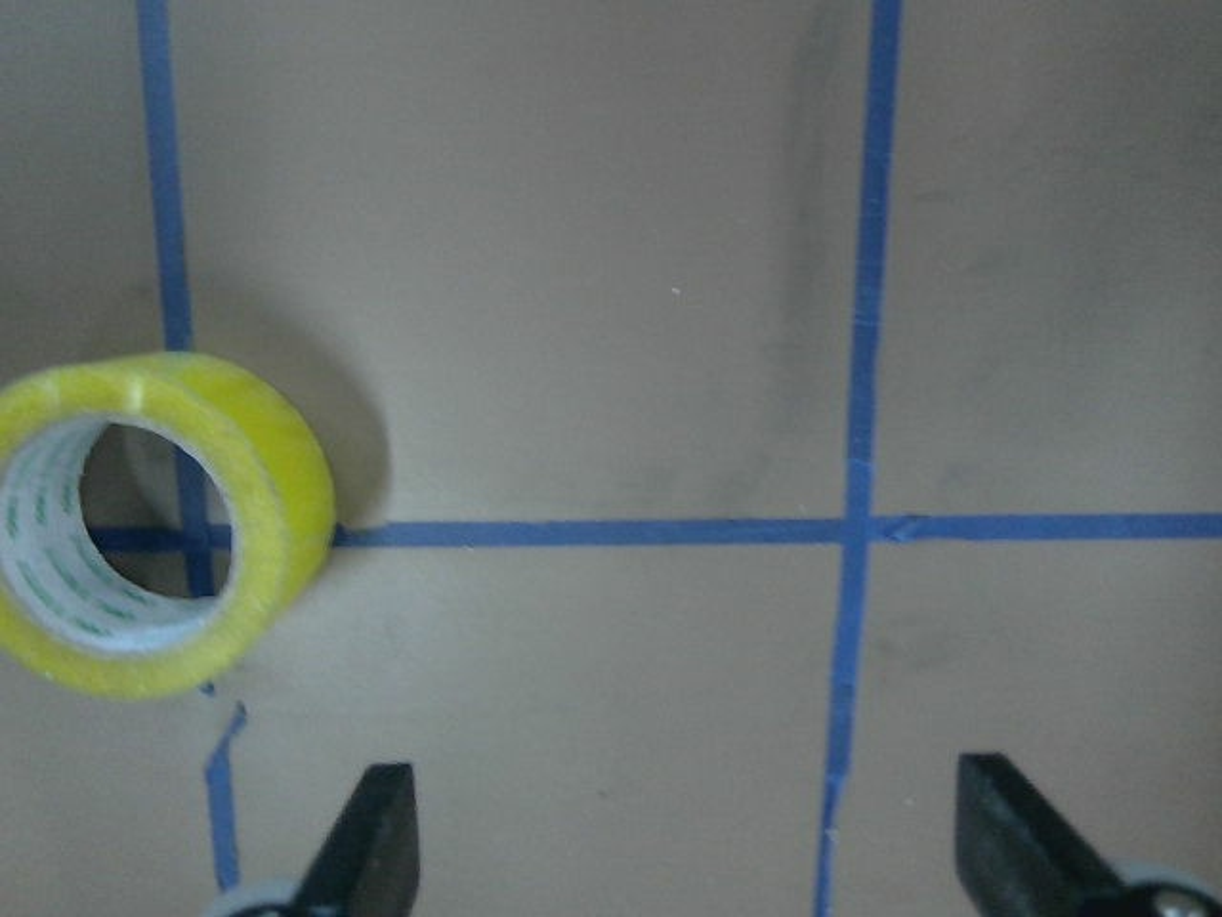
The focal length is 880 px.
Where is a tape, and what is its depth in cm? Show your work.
Pixel: (111, 639)
Edge pixels: (167, 354), (167, 694)
Size in pixels = 694 − 354 = 340 px
Actual size ≈ 11.3 cm
Distance = focal length × actual size ÷ size in pixels = 880 × 11.3 ÷ 340 = 29.2 cm
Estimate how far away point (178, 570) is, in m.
0.33
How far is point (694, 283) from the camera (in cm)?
30.9
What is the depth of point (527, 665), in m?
0.34
